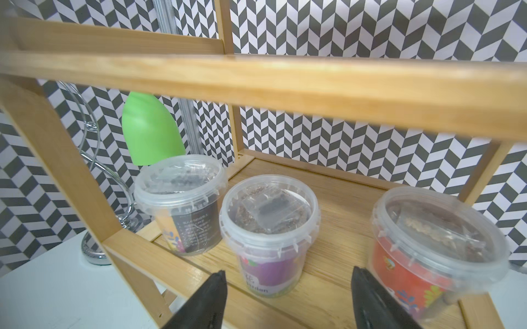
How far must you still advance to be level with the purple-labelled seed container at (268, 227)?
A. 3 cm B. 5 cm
A
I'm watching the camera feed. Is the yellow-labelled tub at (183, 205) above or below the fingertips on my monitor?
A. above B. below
A
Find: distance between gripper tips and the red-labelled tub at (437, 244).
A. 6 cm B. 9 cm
B
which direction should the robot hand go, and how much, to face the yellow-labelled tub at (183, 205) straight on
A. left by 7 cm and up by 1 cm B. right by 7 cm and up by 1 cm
A
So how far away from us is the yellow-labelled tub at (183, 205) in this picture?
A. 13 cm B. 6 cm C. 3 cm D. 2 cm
A
